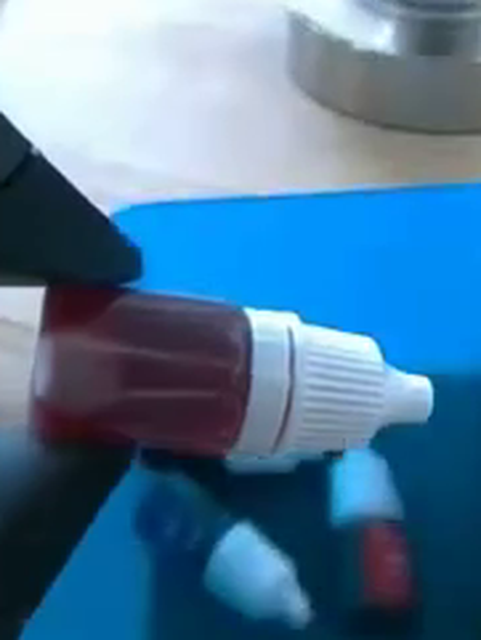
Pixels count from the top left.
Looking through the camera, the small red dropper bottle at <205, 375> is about 9.7 cm away.
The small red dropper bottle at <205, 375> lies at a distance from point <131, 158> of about 23.7 cm.
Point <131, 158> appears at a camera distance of 32.1 cm.
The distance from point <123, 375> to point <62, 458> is 1.1 cm.
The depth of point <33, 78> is 35.6 cm.
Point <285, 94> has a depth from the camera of 33.6 cm.
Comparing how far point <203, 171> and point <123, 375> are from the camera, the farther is point <203, 171>.
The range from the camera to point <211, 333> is 9.8 cm.
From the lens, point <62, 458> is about 9.1 cm away.
